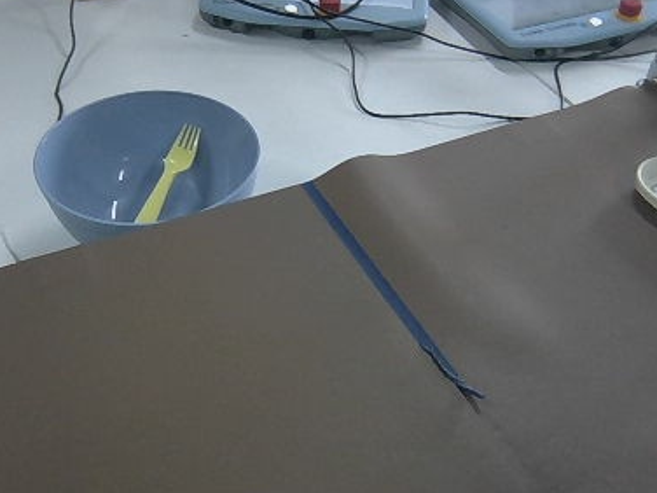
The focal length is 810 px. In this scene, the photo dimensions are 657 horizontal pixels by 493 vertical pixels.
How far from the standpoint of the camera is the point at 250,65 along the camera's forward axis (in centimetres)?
99.8

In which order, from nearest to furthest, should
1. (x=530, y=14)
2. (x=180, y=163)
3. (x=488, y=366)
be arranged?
(x=488, y=366) < (x=180, y=163) < (x=530, y=14)

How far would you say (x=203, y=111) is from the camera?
770 millimetres

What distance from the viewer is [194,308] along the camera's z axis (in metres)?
0.567

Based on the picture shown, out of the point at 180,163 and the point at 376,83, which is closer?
the point at 180,163

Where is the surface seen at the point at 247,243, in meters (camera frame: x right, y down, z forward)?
(-0.062, -0.002, 0.617)

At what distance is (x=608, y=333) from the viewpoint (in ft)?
1.858

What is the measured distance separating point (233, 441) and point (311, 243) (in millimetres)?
184

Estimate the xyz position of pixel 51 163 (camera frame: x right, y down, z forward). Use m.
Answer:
(-0.239, -0.072, 0.700)

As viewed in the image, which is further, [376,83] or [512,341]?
[376,83]

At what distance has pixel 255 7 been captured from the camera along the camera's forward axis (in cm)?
104.8

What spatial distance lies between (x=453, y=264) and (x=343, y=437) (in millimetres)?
177

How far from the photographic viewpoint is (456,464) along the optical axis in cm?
48.3

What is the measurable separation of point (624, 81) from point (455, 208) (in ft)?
1.486

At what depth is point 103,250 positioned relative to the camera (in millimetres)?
606

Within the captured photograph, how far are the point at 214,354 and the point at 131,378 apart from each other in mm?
56

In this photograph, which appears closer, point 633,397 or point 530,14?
point 633,397

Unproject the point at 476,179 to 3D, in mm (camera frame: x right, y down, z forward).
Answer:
(123, -56, 686)

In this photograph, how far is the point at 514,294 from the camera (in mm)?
590

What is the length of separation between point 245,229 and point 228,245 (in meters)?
0.022

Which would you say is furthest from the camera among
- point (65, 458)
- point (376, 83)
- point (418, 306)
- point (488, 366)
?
point (376, 83)

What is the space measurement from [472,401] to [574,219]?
0.680ft

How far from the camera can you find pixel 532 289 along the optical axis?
23.37 inches
